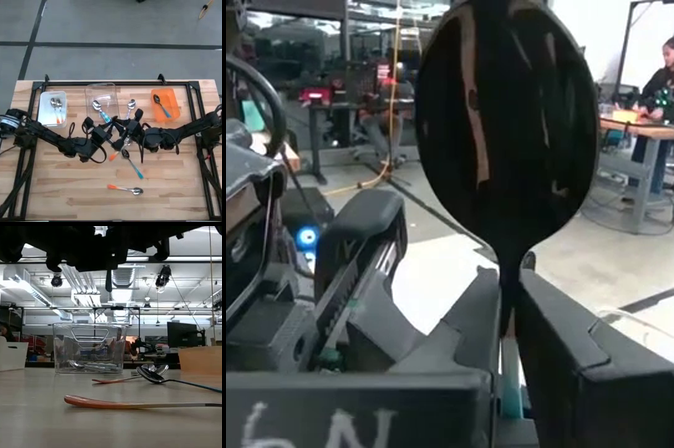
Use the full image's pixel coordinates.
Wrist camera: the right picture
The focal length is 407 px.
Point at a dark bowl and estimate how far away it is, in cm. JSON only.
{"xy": [507, 137], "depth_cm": 9.3}
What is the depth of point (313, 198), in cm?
206.8
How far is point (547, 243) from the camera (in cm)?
297.7
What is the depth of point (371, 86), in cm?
420.7
